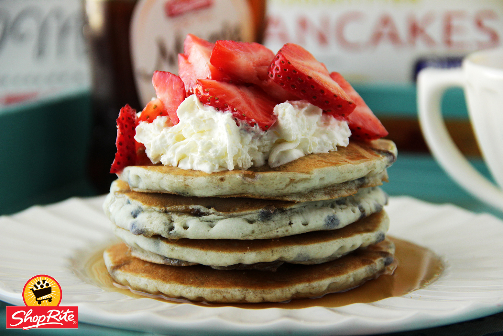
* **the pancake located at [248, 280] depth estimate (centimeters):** 27.1
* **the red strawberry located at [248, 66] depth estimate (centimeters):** 28.2
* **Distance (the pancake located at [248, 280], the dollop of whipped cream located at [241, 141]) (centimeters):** 4.8
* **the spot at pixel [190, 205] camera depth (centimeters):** 27.0
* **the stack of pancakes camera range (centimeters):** 26.5
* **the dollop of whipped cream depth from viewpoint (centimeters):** 26.7
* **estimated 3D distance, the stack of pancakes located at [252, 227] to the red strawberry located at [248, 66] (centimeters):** 6.0
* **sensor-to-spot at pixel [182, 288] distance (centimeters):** 27.0
